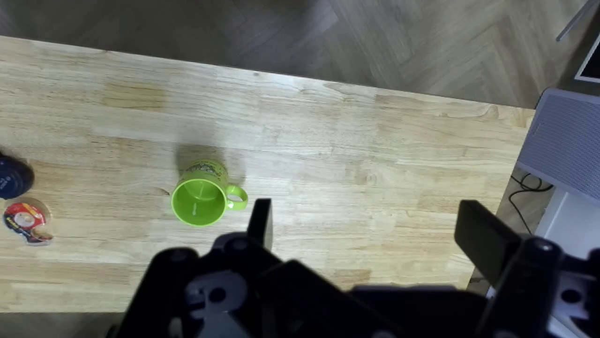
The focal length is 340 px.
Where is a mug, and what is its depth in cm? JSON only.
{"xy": [199, 199], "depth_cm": 62.6}
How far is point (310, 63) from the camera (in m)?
1.259
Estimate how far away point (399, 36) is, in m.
1.269
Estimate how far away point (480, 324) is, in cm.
7.4
